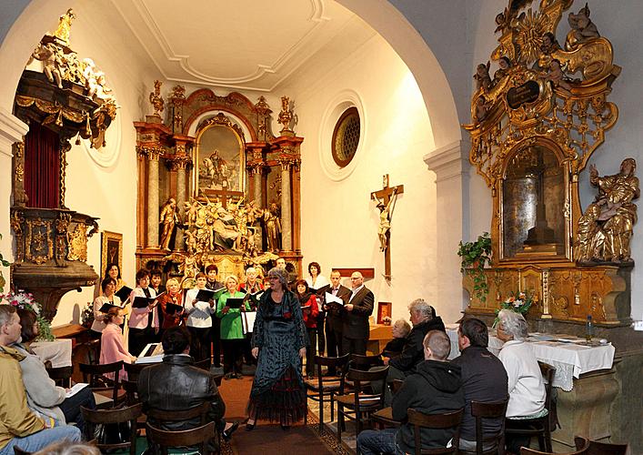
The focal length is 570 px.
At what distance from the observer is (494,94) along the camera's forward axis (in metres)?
7.05

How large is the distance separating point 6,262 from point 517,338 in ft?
16.0

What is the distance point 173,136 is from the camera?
14.0 metres

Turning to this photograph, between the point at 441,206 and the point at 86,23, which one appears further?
the point at 86,23

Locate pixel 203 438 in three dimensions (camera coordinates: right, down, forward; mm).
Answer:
(-703, 1253, 3400)

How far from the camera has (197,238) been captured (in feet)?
43.9

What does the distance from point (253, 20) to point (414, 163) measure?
4.48 meters

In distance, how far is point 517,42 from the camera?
6777 mm

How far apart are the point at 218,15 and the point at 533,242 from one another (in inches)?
304

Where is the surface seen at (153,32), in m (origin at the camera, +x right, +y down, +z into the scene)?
(-3.47, -4.03, 11.80)

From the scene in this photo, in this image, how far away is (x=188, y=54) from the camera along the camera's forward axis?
13055mm

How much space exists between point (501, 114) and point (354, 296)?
11.9ft

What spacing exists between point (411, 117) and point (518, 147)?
3.64 metres

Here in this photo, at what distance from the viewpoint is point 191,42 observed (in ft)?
40.8

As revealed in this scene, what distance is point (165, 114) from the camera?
14414mm

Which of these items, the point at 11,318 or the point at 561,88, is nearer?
the point at 11,318

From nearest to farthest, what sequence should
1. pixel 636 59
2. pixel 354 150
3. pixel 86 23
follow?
pixel 636 59 < pixel 86 23 < pixel 354 150

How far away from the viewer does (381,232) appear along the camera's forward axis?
1071 cm

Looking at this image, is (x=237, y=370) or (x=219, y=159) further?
(x=219, y=159)

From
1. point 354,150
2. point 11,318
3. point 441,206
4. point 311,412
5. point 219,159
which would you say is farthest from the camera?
point 219,159

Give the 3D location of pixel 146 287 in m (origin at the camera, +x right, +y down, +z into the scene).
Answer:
(-2.86, 0.98, 9.37)

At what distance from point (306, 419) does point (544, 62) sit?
4.76 m

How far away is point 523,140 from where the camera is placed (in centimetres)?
653
